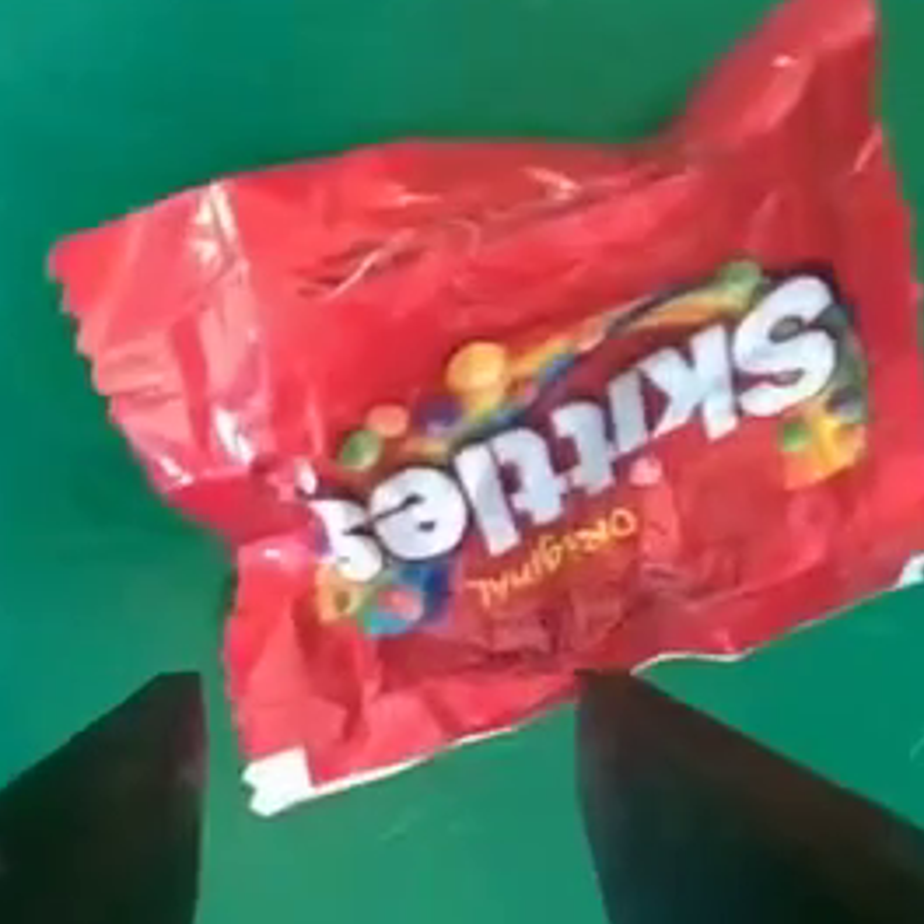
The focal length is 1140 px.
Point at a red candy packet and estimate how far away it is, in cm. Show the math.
Position in the image: (509, 376)
Endpoints: (193, 517), (910, 266)
Size in the image = √((910 - 193)² + (517 - 266)²) = 760 px
Actual size ≈ 8.0 cm
Distance = focal length · actual size / size in the image = 1140 · 8.0 / 760 = 12.0 cm
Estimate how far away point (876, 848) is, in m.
0.069
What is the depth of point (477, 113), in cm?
11.3
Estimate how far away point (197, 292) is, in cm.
11.2
